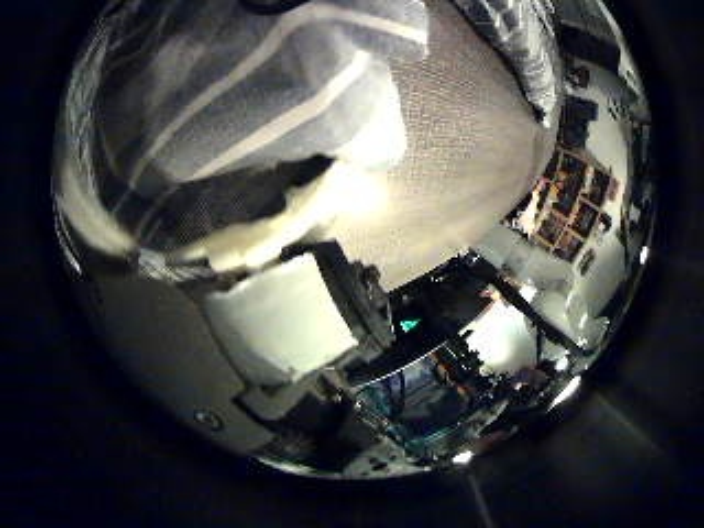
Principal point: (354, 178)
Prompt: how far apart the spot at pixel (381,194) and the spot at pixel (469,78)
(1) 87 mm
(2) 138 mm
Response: (1) 87 mm

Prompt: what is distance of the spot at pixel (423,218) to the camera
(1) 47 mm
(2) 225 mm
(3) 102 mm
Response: (3) 102 mm

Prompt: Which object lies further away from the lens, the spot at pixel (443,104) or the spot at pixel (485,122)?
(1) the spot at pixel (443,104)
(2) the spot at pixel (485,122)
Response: (2) the spot at pixel (485,122)

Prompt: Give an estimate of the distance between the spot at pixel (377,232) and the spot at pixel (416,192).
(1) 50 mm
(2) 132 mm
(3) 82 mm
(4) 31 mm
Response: (4) 31 mm

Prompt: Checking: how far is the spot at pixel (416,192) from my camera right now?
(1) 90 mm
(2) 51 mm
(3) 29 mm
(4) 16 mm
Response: (1) 90 mm

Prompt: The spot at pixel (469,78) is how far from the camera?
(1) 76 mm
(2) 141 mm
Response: (1) 76 mm

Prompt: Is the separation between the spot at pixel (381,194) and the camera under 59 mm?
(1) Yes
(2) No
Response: (2) No

